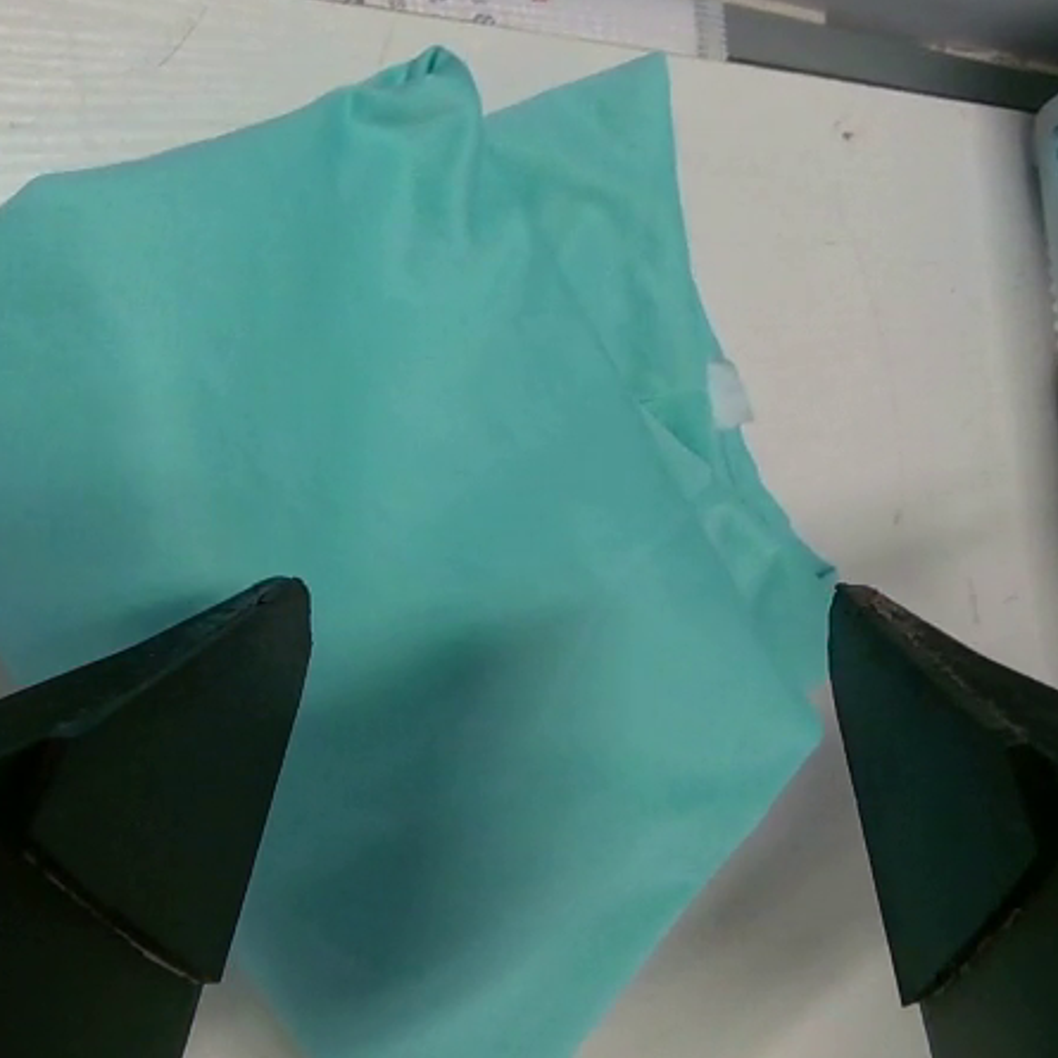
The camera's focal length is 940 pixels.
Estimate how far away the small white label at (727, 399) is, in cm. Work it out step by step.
Physical span ~ 2.5 cm
Opposite edges: (714, 359), (737, 427)
Span in pixels = sqrt((737 - 714)**2 + (427 - 359)**2) = 72 px
Depth = focal length * physical span / span in pixels = 940 * 2.5 / 72 = 32.6 cm
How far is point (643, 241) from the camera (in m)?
0.30
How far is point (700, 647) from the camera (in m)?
0.26
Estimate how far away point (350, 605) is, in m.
0.21
